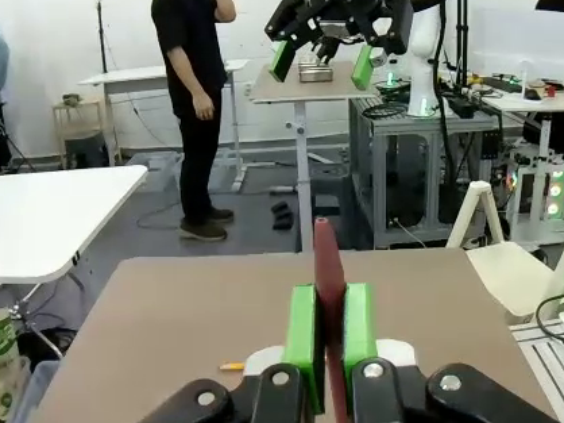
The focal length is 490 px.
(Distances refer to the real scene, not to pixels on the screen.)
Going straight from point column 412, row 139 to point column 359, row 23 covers 2.6 m.
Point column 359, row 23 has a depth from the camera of 0.4 m.
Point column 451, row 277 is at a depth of 0.7 m.
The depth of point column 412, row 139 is 2.9 m.
